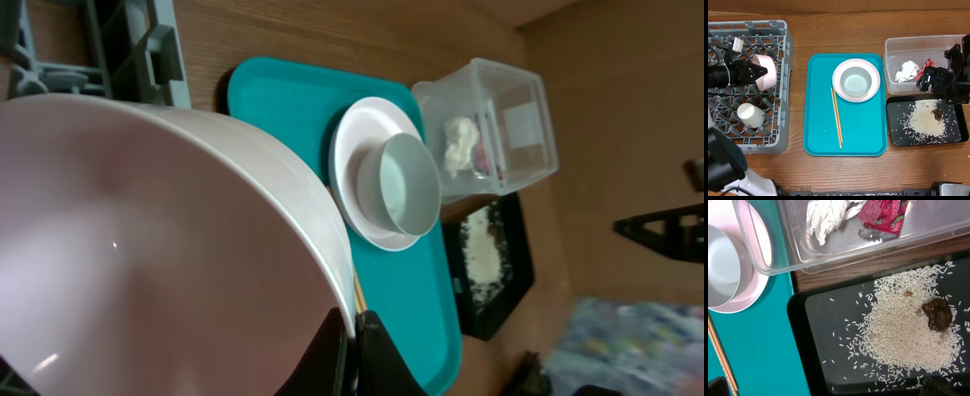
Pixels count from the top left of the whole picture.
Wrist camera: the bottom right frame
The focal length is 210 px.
Of the brown scrap at [937, 313] and the black tray at [820, 384], nearest the camera position is the brown scrap.
The object referred to as the brown scrap at [937, 313] is roughly 41 mm long.
